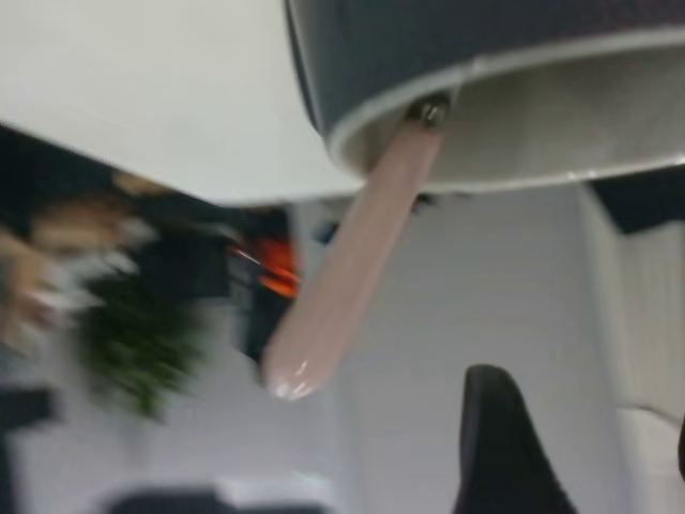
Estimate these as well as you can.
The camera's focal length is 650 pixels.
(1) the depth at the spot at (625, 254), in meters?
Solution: The depth is 1.036 meters.
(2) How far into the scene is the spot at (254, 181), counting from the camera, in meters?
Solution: About 0.531 meters.
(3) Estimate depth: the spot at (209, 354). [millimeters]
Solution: Its depth is about 2507 millimeters.
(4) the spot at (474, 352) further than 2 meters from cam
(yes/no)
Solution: No
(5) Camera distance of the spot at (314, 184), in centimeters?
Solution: It's 54.3 centimeters away.
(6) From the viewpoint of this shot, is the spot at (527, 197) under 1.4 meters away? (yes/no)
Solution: Yes
